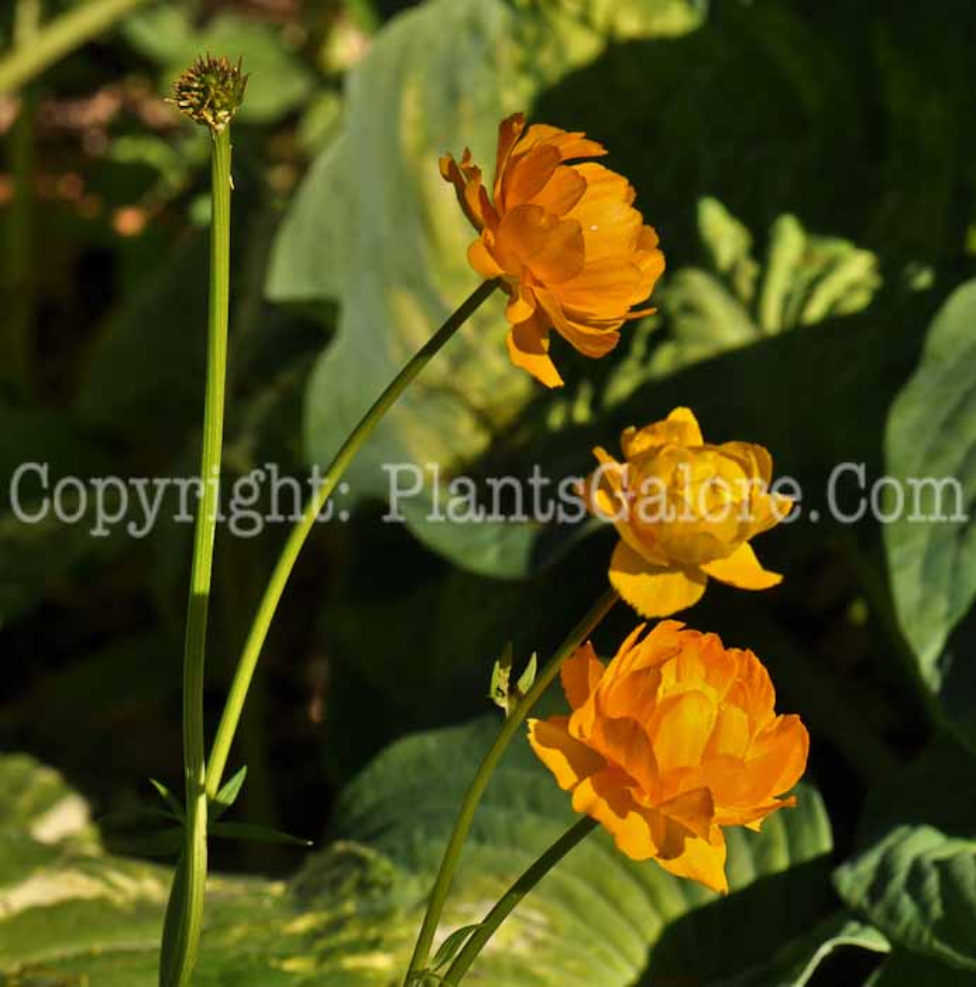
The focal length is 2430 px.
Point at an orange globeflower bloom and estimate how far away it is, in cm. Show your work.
Location: (556, 243)
Edges: (508, 119), (601, 356)
Size in the image = √((601 - 508)² + (356 - 119)²) = 255 px
Actual size ≈ 4.6 cm
Distance = focal length · actual size / size in the image = 2430 · 4.6 / 255 = 43.8 cm
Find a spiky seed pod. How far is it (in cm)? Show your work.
Location: (210, 90)
Edges: (188, 116), (240, 59)
Size in the image = √((240 - 188)² + (116 - 59)²) = 77 px
Actual size ≈ 1.3 cm
Distance = focal length · actual size / size in the image = 2430 · 1.3 / 77 = 41.0 cm
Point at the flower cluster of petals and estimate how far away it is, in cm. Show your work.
Location: (673, 748)
Edges: (563, 685), (791, 804)
Size in the image = √((791 - 563)² + (804 - 685)²) = 257 px
Actual size ≈ 4.5 cm
Distance = focal length · actual size / size in the image = 2430 · 4.5 / 257 = 42.5 cm
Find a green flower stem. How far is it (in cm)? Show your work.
Location: (309, 522)
Edges: (208, 793), (487, 281)
Size in the image = √((487 - 208)² + (793 - 281)²) = 583 px
Actual size ≈ 10.8 cm
Distance = focal length · actual size / size in the image = 2430 · 10.8 / 583 = 45.0 cm
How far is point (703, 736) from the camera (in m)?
0.420
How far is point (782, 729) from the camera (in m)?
0.431
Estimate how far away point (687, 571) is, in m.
0.442
